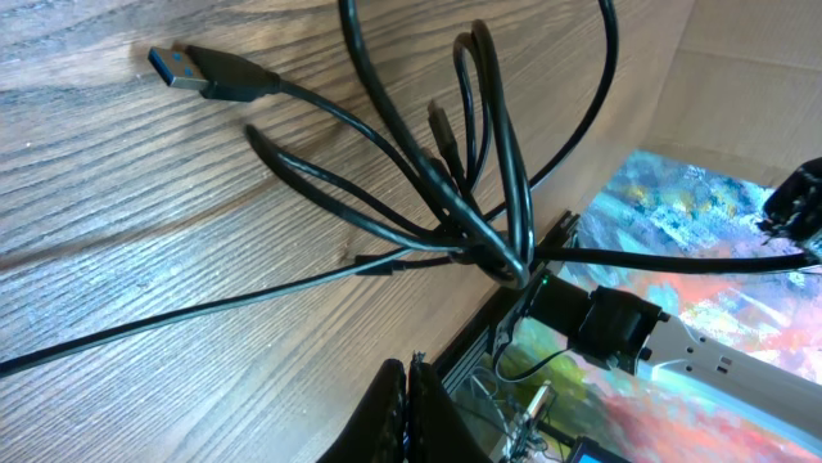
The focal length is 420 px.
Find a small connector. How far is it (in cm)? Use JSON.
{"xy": [203, 70], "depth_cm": 13.4}
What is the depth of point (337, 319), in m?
0.268
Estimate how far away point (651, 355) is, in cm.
42.5
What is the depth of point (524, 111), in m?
0.356
